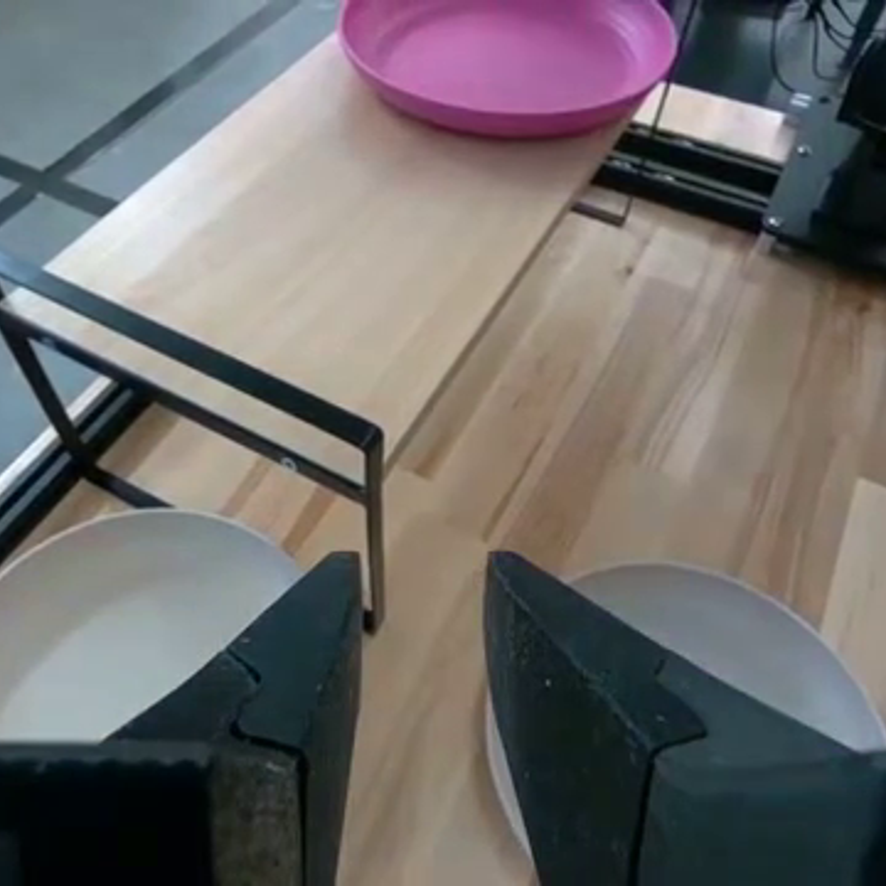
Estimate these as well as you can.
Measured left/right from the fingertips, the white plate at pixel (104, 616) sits 15 cm left.
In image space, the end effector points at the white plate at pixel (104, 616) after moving down.
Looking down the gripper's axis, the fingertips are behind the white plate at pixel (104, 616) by 27 cm.
